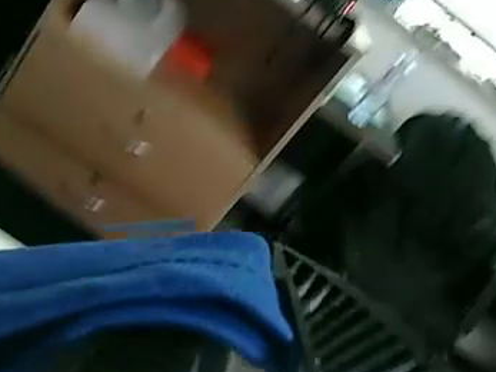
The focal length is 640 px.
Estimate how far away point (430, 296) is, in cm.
193.8
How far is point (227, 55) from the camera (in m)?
1.877
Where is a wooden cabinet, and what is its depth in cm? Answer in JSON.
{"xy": [159, 120], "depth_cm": 164.0}
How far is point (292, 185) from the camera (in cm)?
217.9
